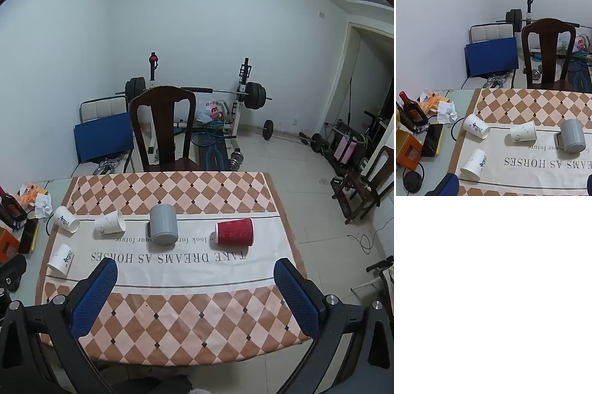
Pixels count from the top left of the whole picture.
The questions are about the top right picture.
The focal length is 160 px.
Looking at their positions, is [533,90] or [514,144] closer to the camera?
[514,144]

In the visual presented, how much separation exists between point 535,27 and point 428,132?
92.5cm

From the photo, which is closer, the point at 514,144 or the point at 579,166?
the point at 579,166

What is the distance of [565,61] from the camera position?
46.23 inches

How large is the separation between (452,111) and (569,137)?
1.671ft

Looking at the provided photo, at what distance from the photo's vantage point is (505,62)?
1.366 metres

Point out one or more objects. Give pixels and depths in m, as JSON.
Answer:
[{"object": "dark wooden chair", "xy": [547, 55], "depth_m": 1.125}, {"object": "grey ribbed mug", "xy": [572, 139], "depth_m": 0.448}, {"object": "phone", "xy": [432, 139], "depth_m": 0.604}, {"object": "orange box", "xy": [405, 150], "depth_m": 0.497}]

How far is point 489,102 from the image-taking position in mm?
730

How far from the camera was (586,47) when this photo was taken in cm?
179.4

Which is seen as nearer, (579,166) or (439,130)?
(579,166)

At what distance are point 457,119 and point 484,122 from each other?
0.161 metres

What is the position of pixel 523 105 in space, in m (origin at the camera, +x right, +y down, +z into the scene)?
(0.132, 0.034, 0.682)

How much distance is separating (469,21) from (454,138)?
1.137m

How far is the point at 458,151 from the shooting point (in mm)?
570

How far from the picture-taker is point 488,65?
1376 mm

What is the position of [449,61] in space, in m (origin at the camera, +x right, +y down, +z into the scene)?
(-0.329, -0.277, 1.112)

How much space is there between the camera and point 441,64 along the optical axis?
1.001 m

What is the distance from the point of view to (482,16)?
5.306ft
